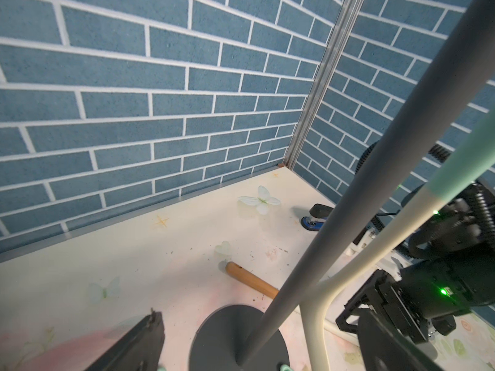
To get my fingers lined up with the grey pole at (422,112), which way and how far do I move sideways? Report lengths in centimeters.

6.3cm to the right

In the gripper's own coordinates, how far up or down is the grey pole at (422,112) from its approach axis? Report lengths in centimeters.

8.0cm up

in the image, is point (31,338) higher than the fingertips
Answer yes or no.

no

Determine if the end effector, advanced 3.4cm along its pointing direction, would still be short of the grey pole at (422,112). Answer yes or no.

no

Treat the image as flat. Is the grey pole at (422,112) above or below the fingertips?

above

